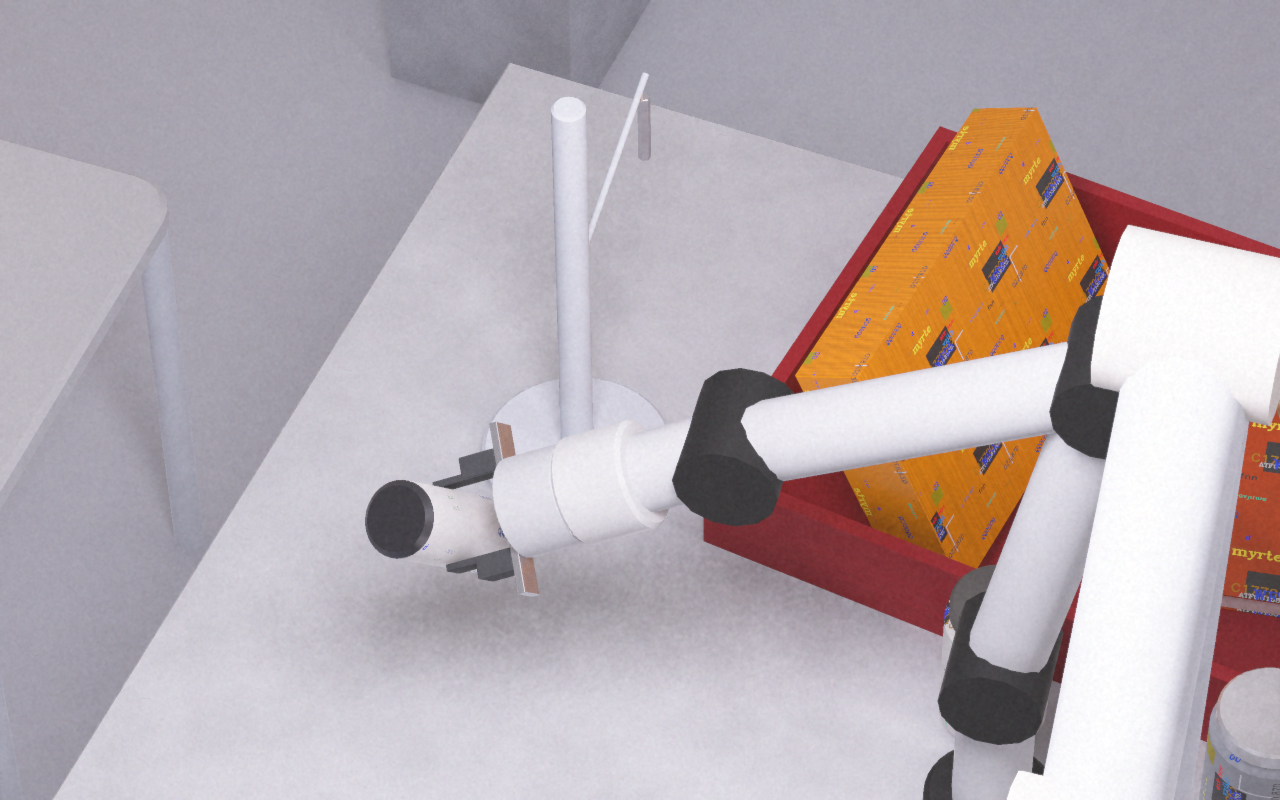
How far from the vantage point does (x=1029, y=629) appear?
120.90 inches

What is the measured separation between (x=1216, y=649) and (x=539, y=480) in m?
0.563

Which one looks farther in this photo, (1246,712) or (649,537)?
(649,537)

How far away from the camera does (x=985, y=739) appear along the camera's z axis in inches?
124.03

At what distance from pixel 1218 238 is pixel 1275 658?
13.99 inches

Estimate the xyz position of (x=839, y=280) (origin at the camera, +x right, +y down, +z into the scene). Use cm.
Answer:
(15.0, -9.0, 352.2)

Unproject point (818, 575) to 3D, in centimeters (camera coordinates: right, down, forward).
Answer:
(13.0, 12.8, 341.4)

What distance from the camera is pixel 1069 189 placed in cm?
348.7

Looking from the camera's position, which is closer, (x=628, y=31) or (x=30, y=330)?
(x=30, y=330)

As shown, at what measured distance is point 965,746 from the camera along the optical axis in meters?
3.189

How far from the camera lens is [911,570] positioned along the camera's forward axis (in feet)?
11.008

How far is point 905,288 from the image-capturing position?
3.336m

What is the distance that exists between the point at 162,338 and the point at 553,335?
693 millimetres

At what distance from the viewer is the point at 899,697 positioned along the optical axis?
11.011 ft

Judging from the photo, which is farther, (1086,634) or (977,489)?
(977,489)

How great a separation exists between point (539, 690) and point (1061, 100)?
1.597 metres

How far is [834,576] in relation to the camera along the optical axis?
3405mm
